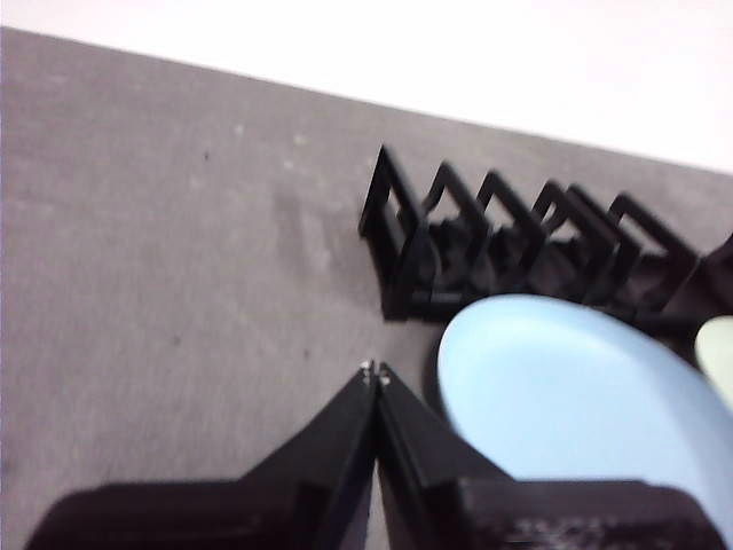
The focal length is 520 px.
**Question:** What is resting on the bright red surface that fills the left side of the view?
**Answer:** The surface on the left is grey, not bright red, and it is mostly bare.

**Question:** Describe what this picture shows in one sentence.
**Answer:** A dark gripper is above a grey surface, near a light blue plate, a black slotted rack and the edge of a pale green plate.

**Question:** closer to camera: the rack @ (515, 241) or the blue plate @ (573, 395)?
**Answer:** the blue plate

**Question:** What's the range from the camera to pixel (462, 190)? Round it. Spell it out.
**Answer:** forty centimetres

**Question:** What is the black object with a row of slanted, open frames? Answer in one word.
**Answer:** Rack

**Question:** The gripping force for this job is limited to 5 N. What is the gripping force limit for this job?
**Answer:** The gripping force limit is 5 N.

